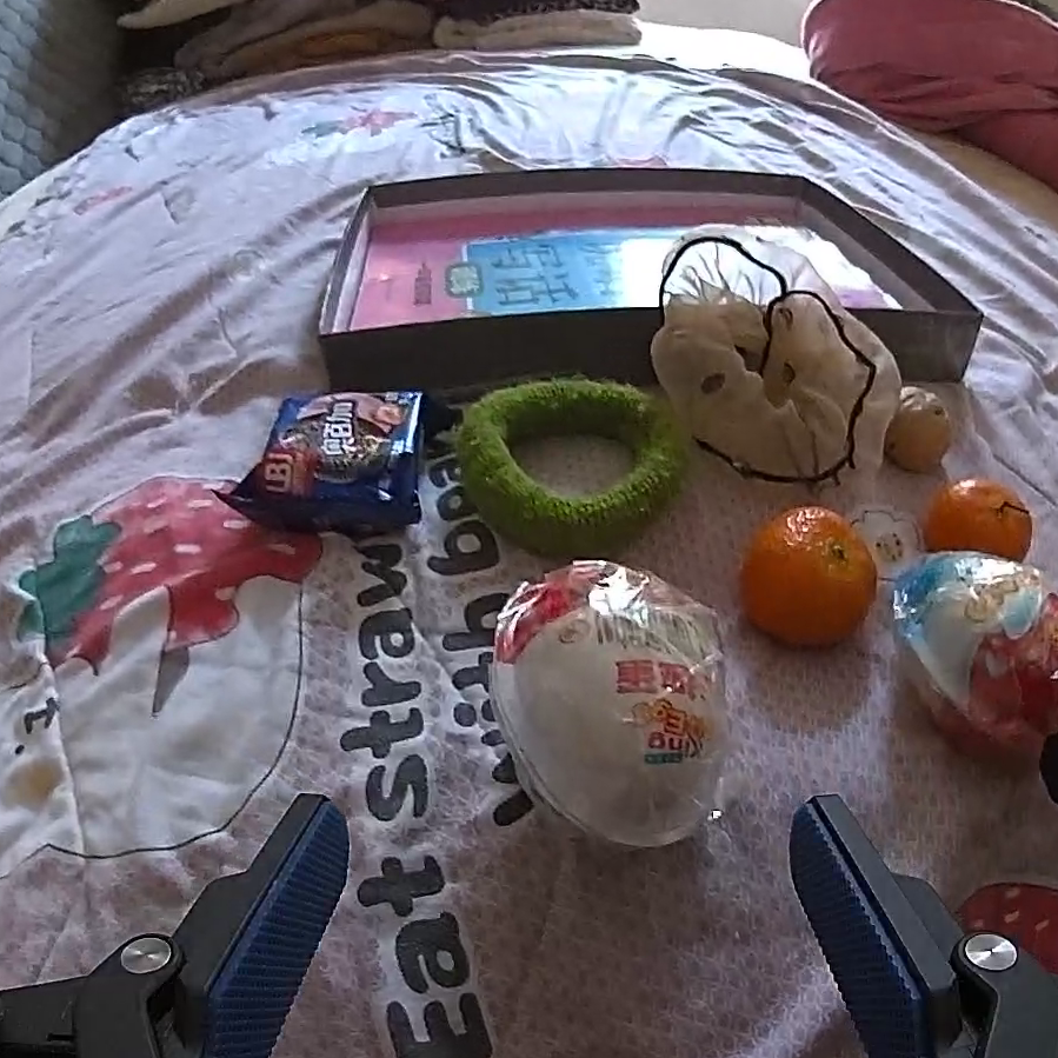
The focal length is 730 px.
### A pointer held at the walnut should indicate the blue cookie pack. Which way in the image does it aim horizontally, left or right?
left

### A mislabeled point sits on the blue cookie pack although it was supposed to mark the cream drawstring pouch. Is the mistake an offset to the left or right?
left

